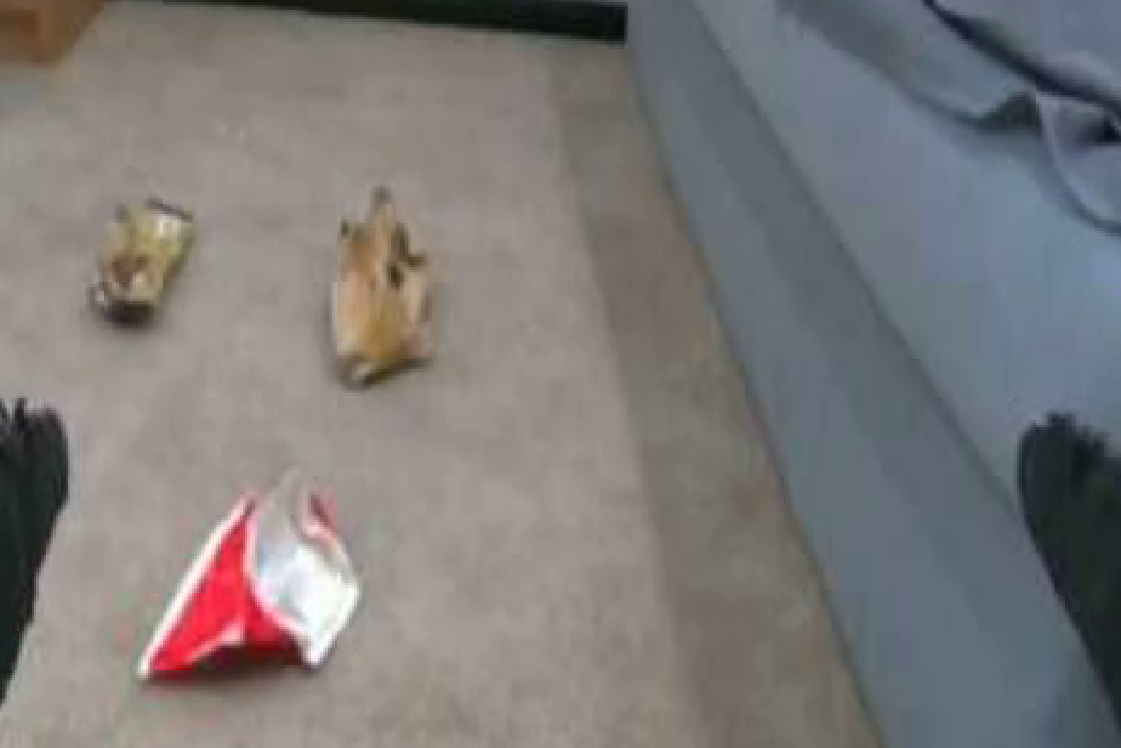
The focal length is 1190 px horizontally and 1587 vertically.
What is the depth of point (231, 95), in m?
1.52
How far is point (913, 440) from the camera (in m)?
0.67
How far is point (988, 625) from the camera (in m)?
0.57
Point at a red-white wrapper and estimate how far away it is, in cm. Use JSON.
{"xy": [272, 581], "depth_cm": 72.3}
